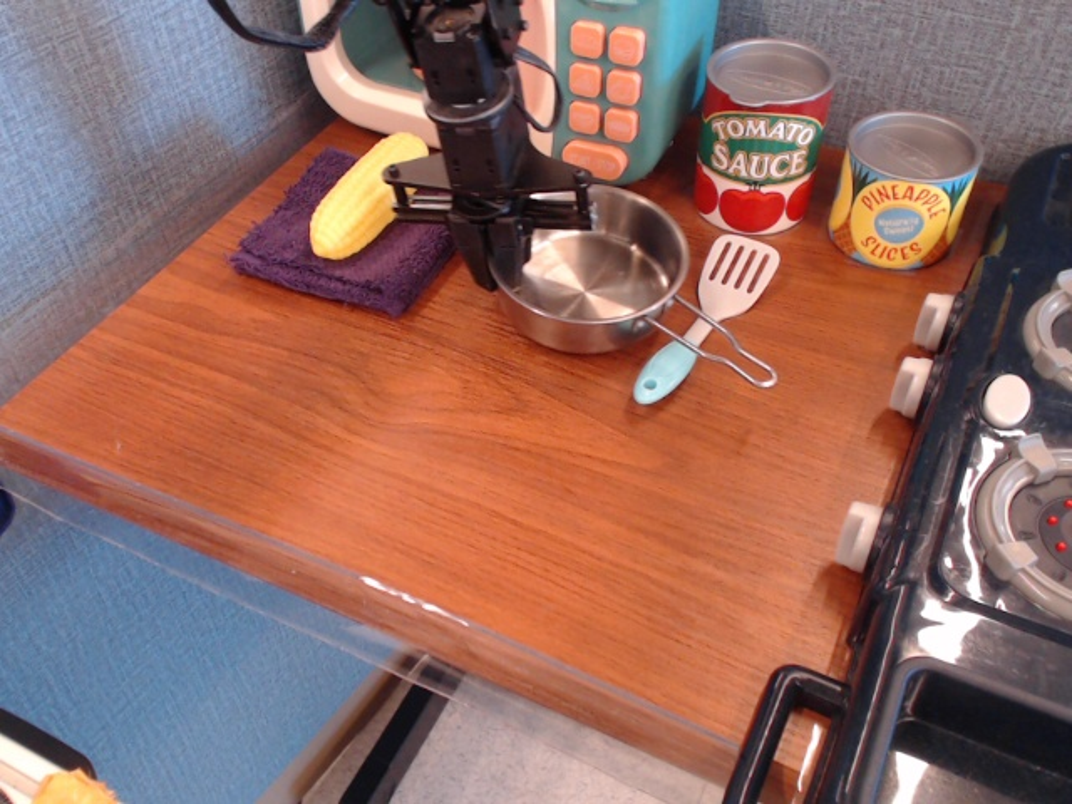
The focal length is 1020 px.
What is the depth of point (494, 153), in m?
0.46
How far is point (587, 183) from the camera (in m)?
0.47
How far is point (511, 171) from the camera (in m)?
0.47
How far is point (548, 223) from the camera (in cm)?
49.2
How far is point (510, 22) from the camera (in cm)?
42.8
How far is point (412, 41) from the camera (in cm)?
43.2
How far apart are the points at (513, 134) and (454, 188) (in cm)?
3.7
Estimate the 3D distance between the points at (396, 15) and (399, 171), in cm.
9.3
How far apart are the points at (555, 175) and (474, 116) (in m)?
0.06
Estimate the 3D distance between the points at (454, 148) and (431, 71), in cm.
4.0
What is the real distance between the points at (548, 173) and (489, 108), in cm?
5.0
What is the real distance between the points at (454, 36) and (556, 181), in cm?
8.5
